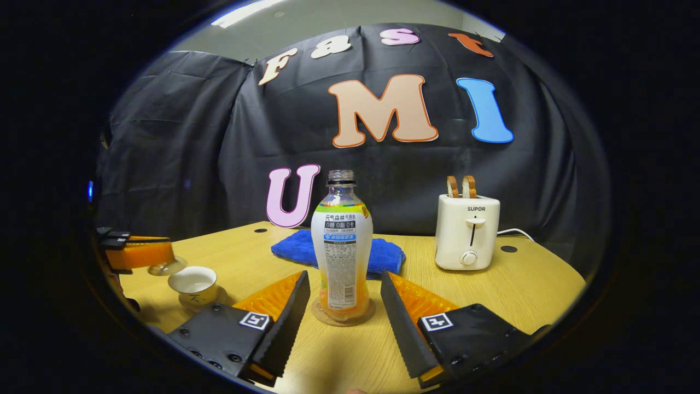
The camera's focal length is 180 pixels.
I need to know: is pixel (x=451, y=192) over 800 millimeters from the camera? Write 1 for yes and 0 for no.
0
Seen from the camera, which is farther off, pixel (x=381, y=196) or pixel (x=229, y=195)? Reply in plain English.
The farther one is pixel (x=229, y=195).
Which sits in front relative to the camera, pixel (x=227, y=310) or pixel (x=425, y=254)? Reply in plain English.
Pixel (x=227, y=310), I think.
Which sits further from the lens, pixel (x=248, y=314) or pixel (x=248, y=236)? Reply in plain English.
Pixel (x=248, y=236), by depth.
Pixel (x=381, y=196) is how far from pixel (x=248, y=236)? Reply in plain English.
About 545 millimeters, straight-line.
Find the real distance, not the image one, between pixel (x=248, y=314) and pixel (x=229, y=195). Reply in plain English.
Best guess: 977 millimeters.
